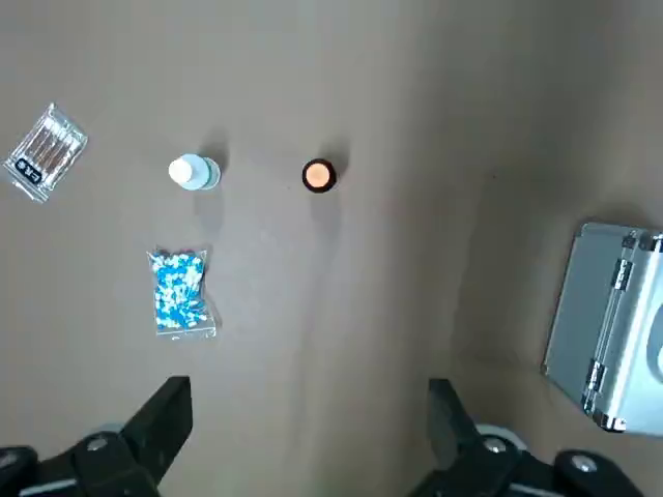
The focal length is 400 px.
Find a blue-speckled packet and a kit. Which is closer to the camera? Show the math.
Blue-speckled packet: pixel (181, 291), depth ≈ 60.9 cm
Kit: pixel (611, 327), depth ≈ 49.3 cm
Comparison: 49.3 < 60.9
Closer to the camera: kit
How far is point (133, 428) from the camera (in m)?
0.108
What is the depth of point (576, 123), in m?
0.571
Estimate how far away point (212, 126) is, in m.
0.579
